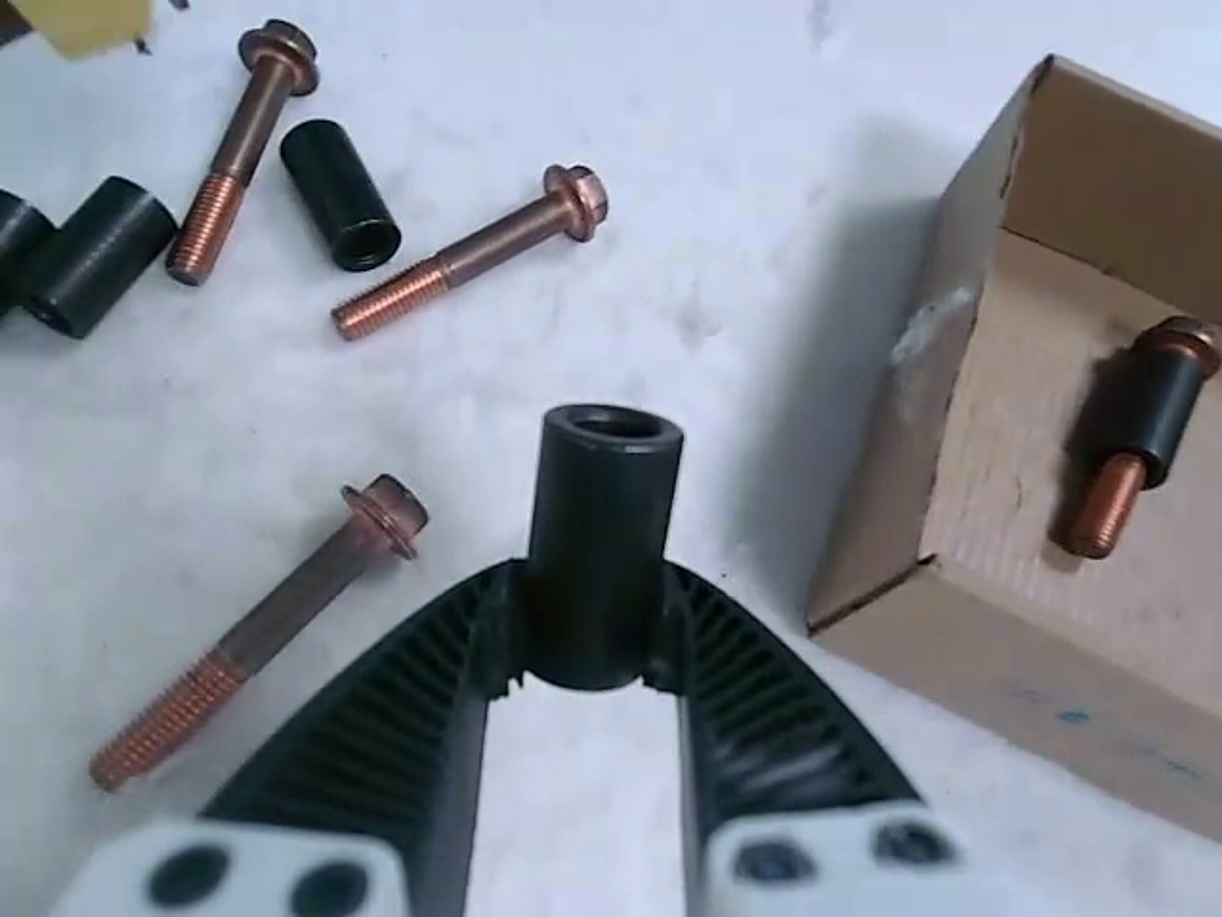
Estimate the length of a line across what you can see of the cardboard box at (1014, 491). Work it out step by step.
Actual size: about 15.5 cm
Edge pixels: (1014, 94), (1014, 744)
Size in the image = 744 - 94 = 650 px
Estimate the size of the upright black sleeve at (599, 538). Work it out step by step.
Actual size: about 3.9 cm
Edge pixels: (582, 691), (615, 406)
Size in the image = sqrt((615 - 582)^2 + (691 - 406)^2) = 287 px
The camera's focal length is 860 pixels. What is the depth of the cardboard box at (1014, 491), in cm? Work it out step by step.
Depth = focal length * actual size / size in the image = 860 * 15.5 / 650 = 20.5 cm
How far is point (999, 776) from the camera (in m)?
0.184
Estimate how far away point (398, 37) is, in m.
0.246
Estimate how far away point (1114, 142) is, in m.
0.217
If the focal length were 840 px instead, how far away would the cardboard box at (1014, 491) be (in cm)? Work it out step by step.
Depth = focal length * actual size / size in the image = 840 * 15.5 / 650 = 20.0 cm
